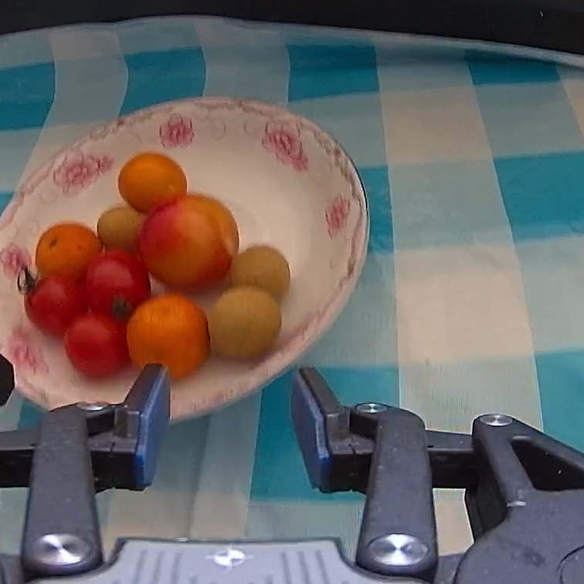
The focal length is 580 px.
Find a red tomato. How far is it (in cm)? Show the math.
Position in the image: (96, 345)
Endpoints: (92, 312), (99, 377)
Apparent size = sqrt((99 - 92)**2 + (377 - 312)**2) = 65 px
Actual size ~ 2.7 cm
Distance from the camera = focal length * actual size / apparent size = 580 * 2.7 / 65 = 24.1 cm
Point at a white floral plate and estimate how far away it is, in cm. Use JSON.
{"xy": [293, 192], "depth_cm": 27.9}
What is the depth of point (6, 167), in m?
0.364
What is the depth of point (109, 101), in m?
0.380
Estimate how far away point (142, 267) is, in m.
0.251
